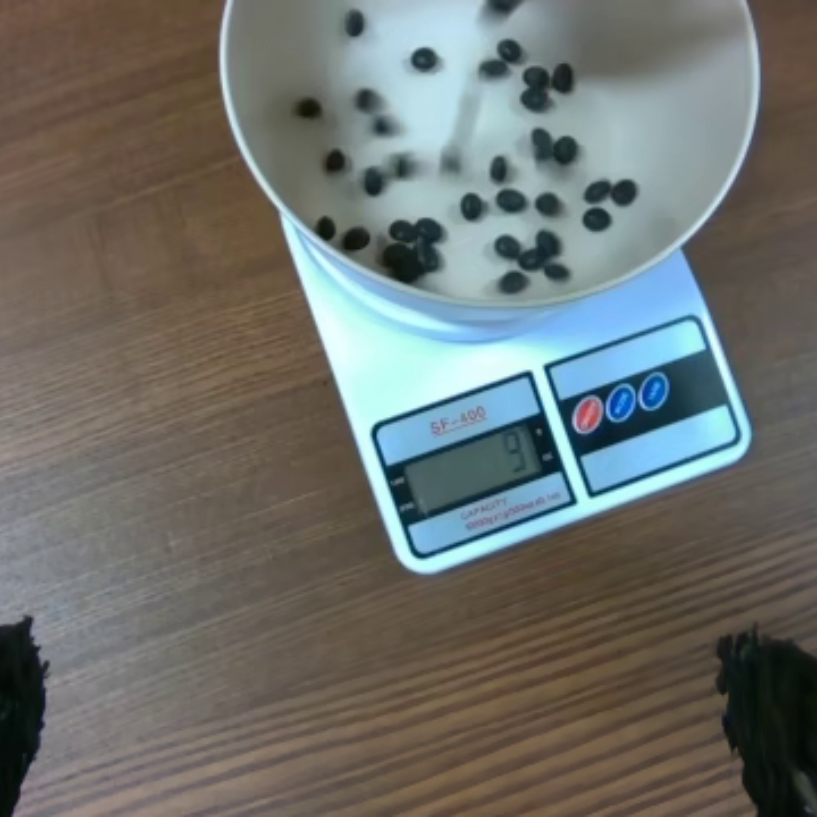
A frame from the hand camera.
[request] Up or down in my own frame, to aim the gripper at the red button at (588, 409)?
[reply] down
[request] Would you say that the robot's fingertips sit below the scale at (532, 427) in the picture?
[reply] yes
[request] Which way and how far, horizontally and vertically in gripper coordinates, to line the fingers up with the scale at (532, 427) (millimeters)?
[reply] 52 mm right; 62 mm down
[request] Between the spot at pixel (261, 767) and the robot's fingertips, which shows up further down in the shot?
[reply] the spot at pixel (261, 767)
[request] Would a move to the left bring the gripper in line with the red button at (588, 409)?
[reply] no
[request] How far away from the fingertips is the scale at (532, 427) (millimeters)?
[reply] 204 mm
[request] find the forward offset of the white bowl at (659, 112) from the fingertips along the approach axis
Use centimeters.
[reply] 21.6 cm
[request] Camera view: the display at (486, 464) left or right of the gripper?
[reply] right
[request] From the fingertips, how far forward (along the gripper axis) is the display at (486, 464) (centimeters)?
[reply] 18.0 cm
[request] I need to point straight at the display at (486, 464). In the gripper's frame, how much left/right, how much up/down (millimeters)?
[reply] 33 mm right; 74 mm down
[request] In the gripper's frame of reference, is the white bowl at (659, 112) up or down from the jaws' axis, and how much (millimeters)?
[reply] 53 mm up
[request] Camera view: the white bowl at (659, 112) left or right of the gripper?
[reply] right
